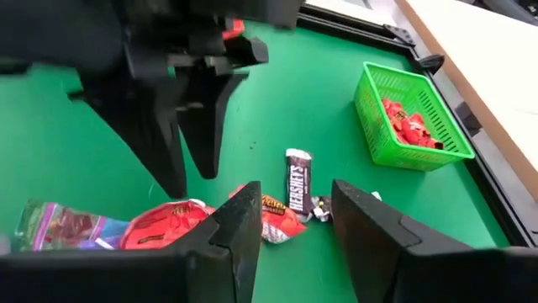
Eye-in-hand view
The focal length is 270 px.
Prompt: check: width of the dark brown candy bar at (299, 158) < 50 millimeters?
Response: yes

